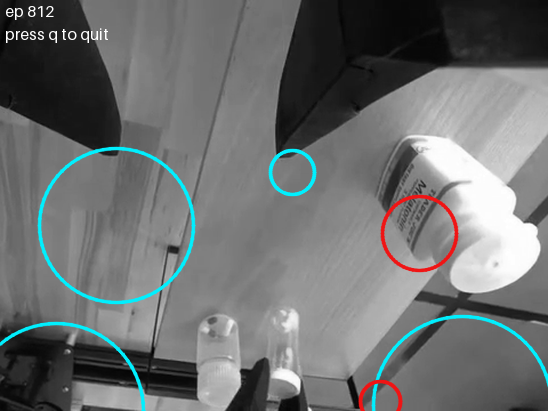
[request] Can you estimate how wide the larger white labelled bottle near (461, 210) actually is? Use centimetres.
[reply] Best guess: 5.5 cm.
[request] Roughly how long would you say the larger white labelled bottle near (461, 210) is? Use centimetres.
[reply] It's 8.7 cm long.
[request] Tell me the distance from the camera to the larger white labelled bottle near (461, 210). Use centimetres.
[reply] The depth is 16.8 cm.
